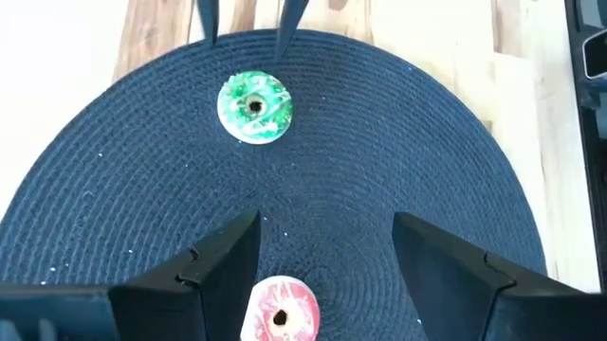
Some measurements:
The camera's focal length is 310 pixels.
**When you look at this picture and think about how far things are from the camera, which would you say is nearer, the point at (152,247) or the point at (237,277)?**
The point at (237,277)

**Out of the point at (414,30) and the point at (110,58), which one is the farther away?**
The point at (414,30)

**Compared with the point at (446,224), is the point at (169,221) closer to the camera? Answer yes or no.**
Yes

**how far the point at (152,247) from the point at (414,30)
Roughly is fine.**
0.27 m

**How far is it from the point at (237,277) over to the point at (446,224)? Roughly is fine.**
0.20 m

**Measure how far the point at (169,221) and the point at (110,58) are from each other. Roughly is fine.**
0.12 m

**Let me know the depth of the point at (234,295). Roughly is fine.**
0.08 m

